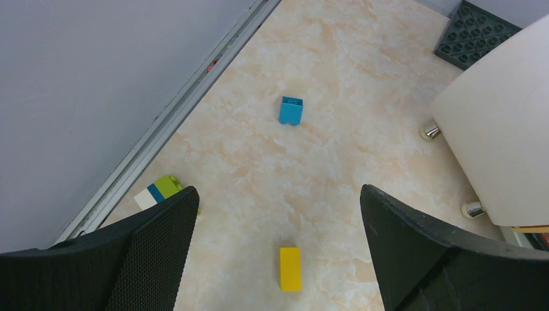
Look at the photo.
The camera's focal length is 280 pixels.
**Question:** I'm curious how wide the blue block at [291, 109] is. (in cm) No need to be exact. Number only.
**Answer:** 3

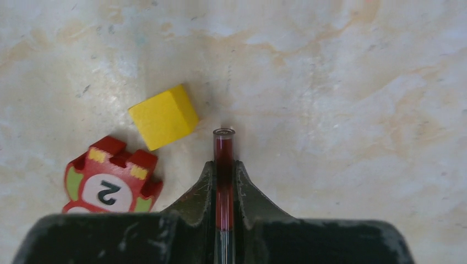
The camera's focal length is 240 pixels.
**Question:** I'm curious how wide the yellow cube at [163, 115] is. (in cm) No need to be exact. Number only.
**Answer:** 3

